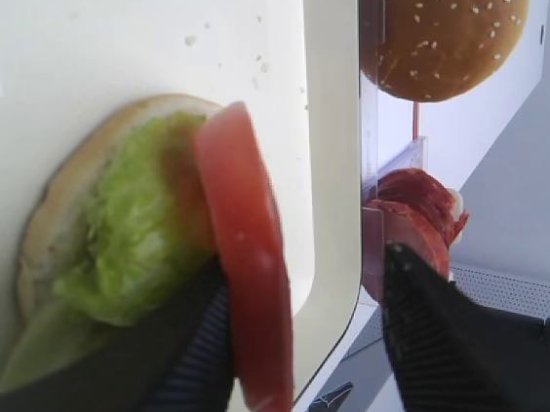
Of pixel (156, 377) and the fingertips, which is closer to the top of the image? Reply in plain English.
The fingertips are closer to the top edge than pixel (156, 377).
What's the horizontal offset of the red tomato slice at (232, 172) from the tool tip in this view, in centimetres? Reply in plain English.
To be in line with the red tomato slice at (232, 172), the fingertips should slide 1.9 centimetres to the left.
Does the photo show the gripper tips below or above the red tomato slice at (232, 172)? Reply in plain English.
The gripper tips appear below the red tomato slice at (232, 172) in the photo.
